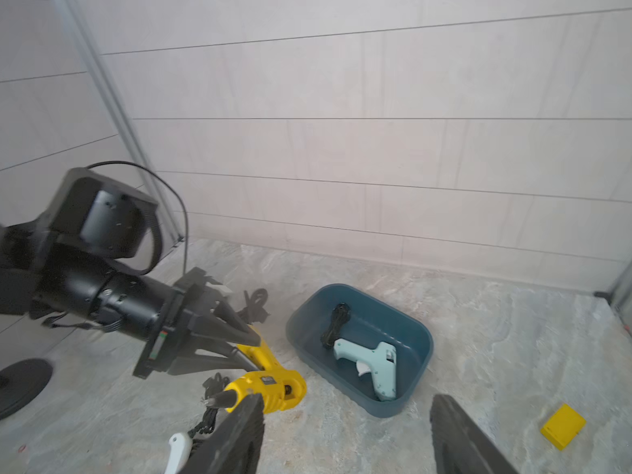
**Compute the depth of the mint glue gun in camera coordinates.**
roughly 47.3 centimeters

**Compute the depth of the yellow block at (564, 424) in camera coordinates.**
roughly 39.2 centimeters

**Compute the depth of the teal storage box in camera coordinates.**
roughly 56.0 centimeters

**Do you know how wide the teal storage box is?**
roughly 17.5 centimeters

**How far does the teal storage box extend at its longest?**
roughly 24.6 centimeters

